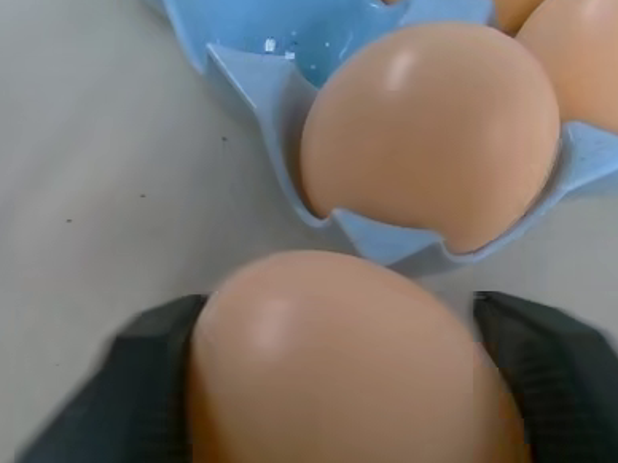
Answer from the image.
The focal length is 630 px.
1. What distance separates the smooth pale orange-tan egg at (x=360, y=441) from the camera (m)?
Roughly 0.069 m
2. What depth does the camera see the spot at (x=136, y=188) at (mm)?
Roughly 146 mm
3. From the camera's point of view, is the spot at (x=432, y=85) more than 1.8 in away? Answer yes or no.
Yes
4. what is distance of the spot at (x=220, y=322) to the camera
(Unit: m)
Roughly 0.082 m
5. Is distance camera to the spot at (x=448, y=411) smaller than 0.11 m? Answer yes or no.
Yes
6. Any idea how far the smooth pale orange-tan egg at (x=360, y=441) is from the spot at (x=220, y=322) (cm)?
Roughly 2.5 cm
